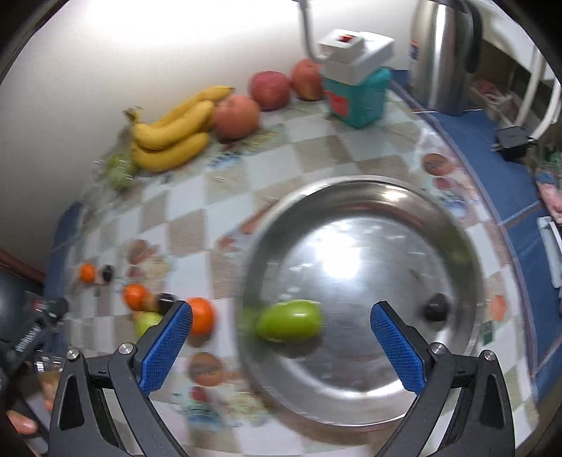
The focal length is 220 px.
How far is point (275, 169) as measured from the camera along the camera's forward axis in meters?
0.262

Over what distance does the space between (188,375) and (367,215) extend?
26.0 centimetres

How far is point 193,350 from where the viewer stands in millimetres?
202

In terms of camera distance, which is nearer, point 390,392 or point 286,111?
point 390,392

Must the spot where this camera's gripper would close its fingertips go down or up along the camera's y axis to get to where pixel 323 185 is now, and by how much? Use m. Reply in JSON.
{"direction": "up", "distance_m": 0.091}

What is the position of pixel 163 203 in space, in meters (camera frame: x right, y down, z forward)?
(-0.179, -0.059, 0.293)

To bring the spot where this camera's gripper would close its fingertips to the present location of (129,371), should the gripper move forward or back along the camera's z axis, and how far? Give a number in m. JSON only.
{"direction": "back", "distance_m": 0.079}

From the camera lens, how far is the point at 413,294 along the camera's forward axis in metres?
0.171

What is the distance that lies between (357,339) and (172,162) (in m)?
0.356

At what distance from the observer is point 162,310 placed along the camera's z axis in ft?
0.691

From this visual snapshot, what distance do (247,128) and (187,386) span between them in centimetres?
34.7

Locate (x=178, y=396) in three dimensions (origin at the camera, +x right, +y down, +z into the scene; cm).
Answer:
(-11.7, 17.8, 18.1)

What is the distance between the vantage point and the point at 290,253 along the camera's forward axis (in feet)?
0.699

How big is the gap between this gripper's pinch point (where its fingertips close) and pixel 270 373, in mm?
81

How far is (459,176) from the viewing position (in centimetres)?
19.6

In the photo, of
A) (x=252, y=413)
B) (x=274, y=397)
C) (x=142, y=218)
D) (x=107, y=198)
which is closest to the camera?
(x=274, y=397)

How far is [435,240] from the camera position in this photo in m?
0.174

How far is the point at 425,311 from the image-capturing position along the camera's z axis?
0.504 feet

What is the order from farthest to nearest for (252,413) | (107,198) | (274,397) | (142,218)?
(107,198)
(142,218)
(252,413)
(274,397)

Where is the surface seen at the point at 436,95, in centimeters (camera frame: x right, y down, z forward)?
(26.7, -24.9, 22.9)

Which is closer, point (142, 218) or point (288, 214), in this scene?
point (288, 214)

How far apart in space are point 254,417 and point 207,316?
114 millimetres

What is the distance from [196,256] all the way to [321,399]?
205 mm

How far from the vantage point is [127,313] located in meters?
0.241

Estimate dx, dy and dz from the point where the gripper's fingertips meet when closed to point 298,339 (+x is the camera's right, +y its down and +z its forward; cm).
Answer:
(1.4, 4.2, 3.2)

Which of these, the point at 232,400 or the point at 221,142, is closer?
the point at 232,400

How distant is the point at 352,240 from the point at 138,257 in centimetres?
29.1
